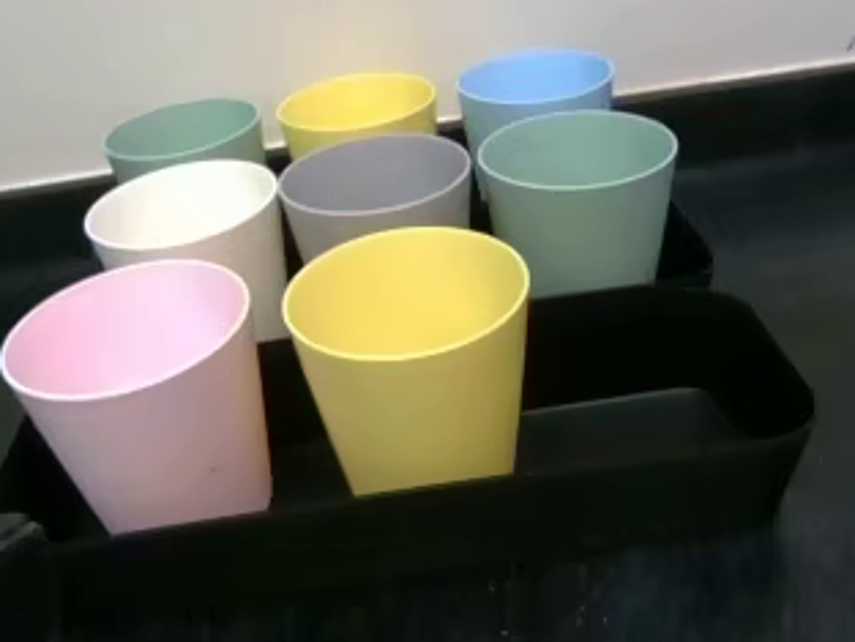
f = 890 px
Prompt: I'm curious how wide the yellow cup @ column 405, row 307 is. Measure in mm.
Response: 61

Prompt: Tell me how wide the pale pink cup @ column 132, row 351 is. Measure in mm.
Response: 65

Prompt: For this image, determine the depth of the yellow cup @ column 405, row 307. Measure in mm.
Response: 293

